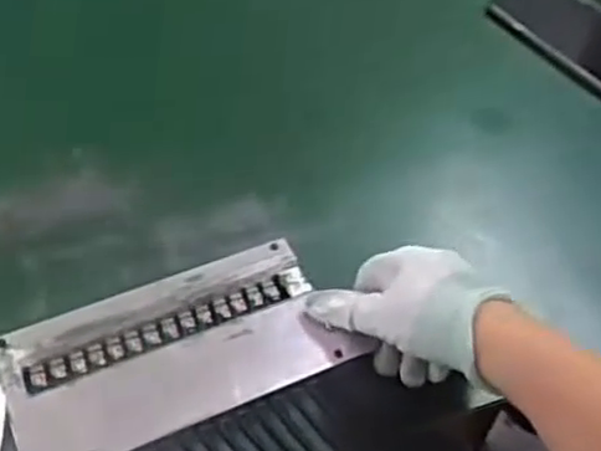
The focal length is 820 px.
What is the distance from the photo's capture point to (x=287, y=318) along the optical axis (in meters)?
0.51

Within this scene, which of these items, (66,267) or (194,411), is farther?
(66,267)

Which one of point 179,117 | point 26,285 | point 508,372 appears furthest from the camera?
point 179,117

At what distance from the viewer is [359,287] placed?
0.53m

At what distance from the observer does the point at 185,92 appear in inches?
25.71

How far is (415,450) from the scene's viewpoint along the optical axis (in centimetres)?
49.4

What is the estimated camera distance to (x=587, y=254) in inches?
34.19

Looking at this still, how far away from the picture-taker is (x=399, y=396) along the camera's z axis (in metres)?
0.51

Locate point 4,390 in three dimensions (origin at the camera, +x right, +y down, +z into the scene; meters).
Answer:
(-0.171, 0.095, 0.468)

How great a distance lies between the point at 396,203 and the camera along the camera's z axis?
29.86 inches

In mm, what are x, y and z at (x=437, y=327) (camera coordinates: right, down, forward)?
(73, 55, 456)

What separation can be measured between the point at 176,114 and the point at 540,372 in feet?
1.14

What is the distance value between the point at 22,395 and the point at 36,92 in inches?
11.68

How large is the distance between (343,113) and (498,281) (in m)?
0.37

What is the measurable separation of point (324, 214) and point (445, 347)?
0.23 meters

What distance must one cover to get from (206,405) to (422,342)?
0.13 metres

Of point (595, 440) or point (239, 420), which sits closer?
point (595, 440)

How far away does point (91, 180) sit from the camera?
58.2cm

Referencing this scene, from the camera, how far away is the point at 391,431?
0.50 m

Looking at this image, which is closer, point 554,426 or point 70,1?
point 554,426

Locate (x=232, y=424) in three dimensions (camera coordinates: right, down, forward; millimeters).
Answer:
(-40, 115, 480)

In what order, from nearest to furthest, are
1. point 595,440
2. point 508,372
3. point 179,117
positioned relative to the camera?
point 595,440
point 508,372
point 179,117

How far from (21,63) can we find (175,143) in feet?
0.51
